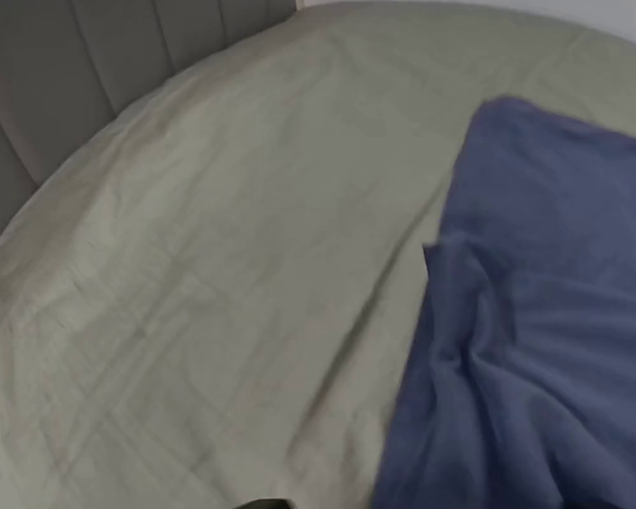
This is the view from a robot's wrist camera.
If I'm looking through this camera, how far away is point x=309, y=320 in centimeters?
It's roughly 18.0 centimetres from the lens.
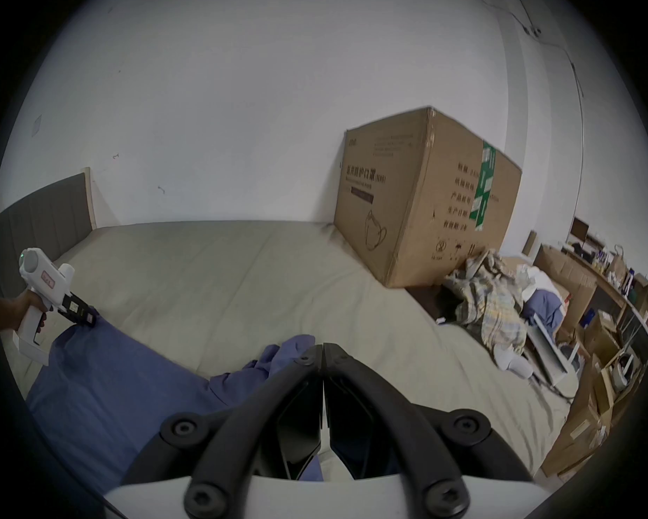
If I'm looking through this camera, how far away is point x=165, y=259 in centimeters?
It's roughly 49.8 centimetres from the lens.
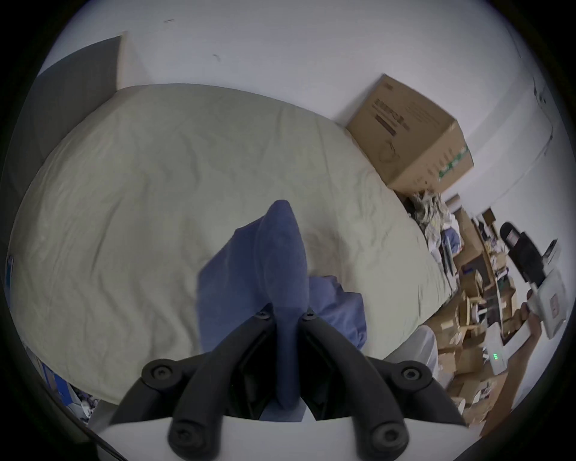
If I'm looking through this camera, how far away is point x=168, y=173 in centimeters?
It's roughly 27.4 centimetres from the lens.
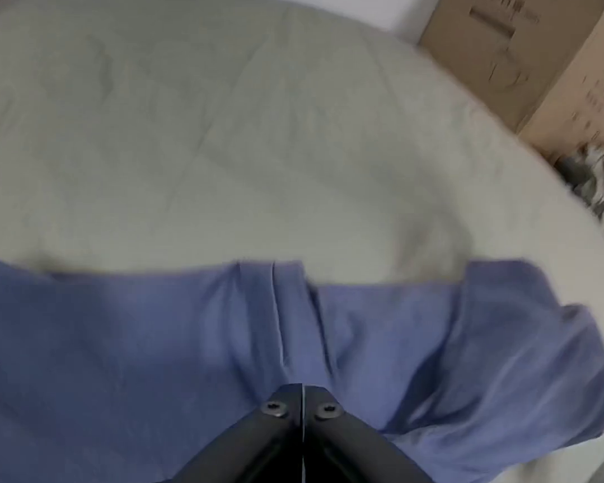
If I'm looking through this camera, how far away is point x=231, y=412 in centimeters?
It's roughly 13.0 centimetres from the lens.
